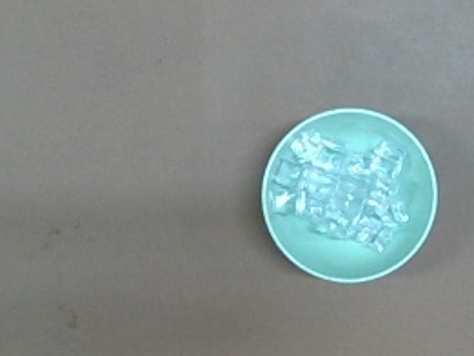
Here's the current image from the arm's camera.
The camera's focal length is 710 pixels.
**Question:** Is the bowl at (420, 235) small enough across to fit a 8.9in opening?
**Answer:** Yes

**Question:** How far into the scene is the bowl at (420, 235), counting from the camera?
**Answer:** 55.6cm

